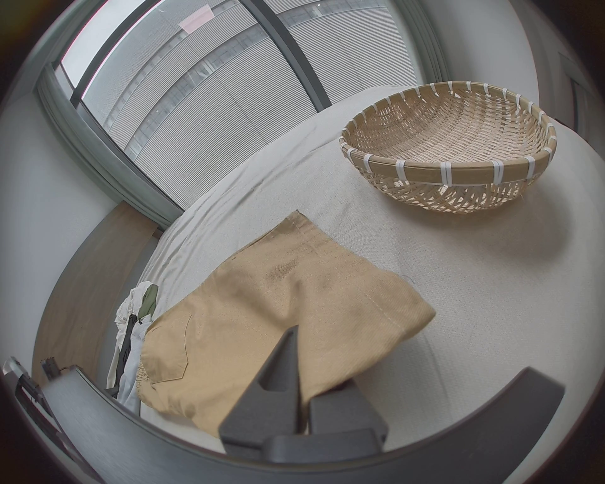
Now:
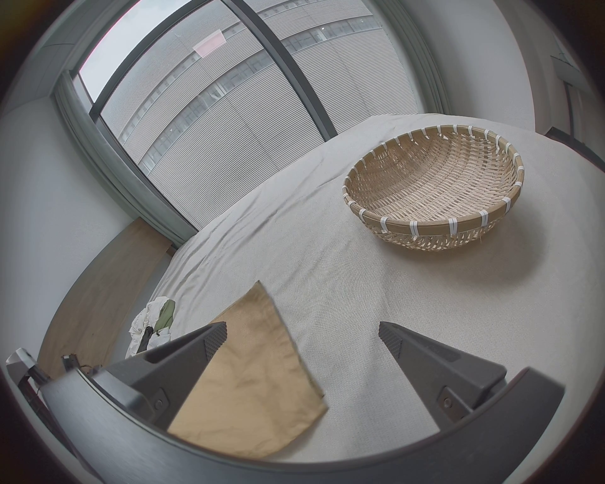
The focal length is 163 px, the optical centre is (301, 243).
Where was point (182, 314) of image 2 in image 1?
[163, 299]
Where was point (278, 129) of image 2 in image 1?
[267, 99]
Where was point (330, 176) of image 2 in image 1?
[324, 141]
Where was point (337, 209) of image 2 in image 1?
[332, 172]
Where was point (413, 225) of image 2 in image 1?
[445, 167]
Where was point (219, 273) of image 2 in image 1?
[199, 251]
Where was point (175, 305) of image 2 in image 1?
[158, 290]
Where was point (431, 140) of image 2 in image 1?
[441, 97]
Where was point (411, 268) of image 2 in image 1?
[432, 236]
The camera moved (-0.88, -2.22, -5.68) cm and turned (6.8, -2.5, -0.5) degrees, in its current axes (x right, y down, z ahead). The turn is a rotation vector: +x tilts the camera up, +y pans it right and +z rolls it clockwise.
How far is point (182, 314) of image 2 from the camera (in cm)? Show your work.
Same point in image 1: (163, 299)
Lens distortion: too large to triangulate
Depth ≈ 44.5 cm
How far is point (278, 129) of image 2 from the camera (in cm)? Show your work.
Same point in image 1: (267, 99)
Lens distortion: too large to triangulate
Depth ≈ 103.2 cm
